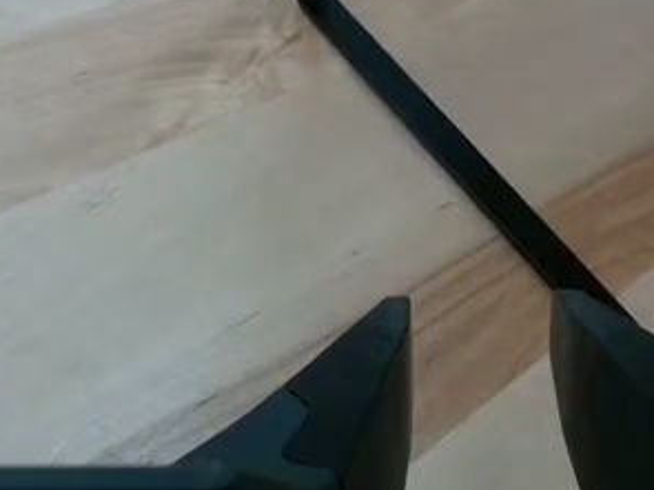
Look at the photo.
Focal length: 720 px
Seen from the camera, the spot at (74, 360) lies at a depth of 13.8 centimetres.
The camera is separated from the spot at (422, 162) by 17.4 centimetres.
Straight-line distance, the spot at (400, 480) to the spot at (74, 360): 7.3 centimetres.
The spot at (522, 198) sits 17.4 centimetres from the camera.
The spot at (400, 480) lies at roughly 9.0 centimetres from the camera.
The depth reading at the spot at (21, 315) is 14.0 centimetres.
